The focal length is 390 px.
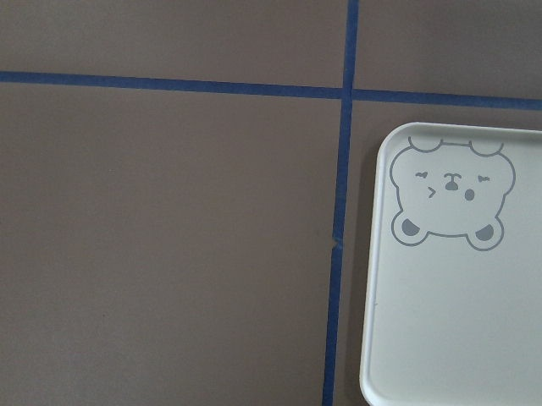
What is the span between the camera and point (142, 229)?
1.201 feet

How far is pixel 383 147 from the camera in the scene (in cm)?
34.9

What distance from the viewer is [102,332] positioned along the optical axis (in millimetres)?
371

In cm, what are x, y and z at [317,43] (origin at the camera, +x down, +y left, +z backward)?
(-14.6, -4.1, -35.5)

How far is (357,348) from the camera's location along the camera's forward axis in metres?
0.367

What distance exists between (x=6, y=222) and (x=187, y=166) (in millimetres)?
179

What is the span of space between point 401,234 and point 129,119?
0.889 feet

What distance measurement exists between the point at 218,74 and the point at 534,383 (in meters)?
0.409

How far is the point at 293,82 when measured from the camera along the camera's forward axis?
35.7cm

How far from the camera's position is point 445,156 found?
35.6 centimetres

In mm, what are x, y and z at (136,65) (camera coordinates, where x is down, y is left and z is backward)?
(-128, 123, -359)

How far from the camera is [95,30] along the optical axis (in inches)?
14.09

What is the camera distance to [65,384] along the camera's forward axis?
37.4 cm

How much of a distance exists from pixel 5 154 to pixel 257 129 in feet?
0.771

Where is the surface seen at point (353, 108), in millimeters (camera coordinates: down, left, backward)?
(-88, -74, -357)

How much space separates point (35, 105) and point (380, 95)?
1.039 feet

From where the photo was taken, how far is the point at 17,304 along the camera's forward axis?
0.371 m

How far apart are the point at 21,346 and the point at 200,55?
322mm
